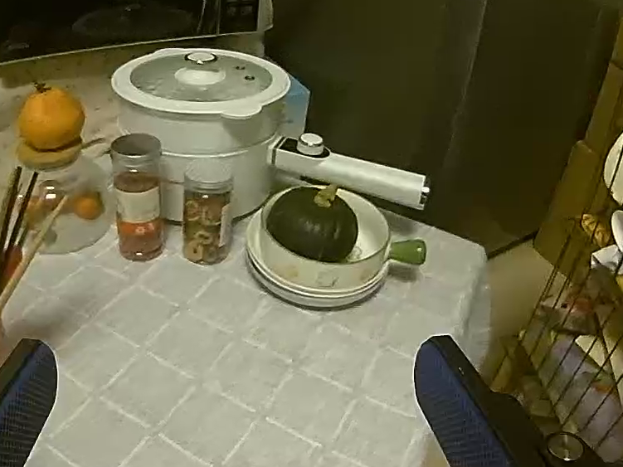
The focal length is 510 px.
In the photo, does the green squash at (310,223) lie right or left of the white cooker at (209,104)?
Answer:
right
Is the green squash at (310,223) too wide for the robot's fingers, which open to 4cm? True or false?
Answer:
True
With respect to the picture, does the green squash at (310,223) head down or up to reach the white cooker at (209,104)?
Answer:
up
